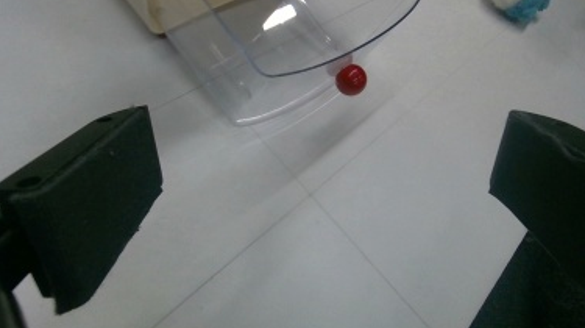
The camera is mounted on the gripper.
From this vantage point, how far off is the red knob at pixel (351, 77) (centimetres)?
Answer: 17.9 centimetres
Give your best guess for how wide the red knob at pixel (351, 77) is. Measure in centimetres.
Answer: 1.6 centimetres
